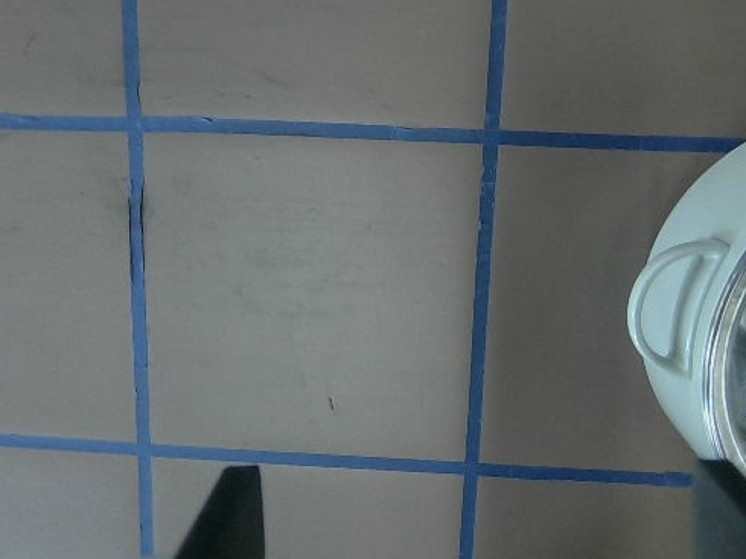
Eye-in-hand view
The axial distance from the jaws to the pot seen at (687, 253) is 19 centimetres.
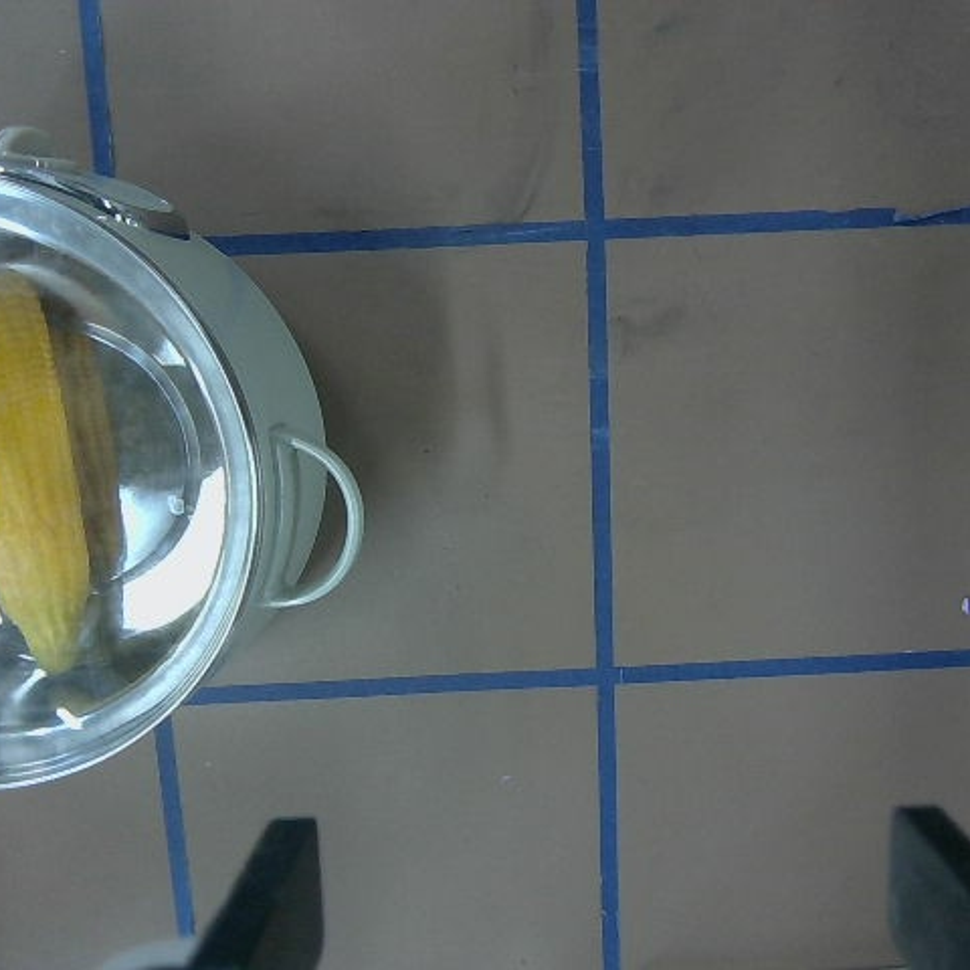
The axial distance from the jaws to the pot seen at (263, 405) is 22 centimetres.
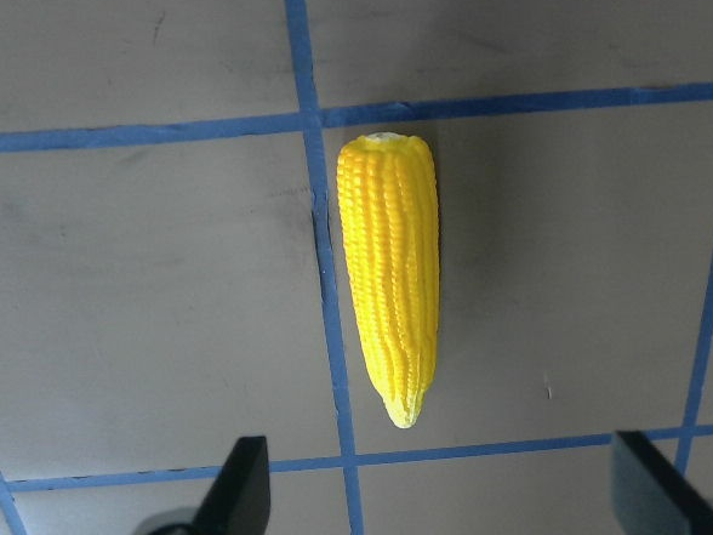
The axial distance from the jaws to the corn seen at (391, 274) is 13 centimetres.
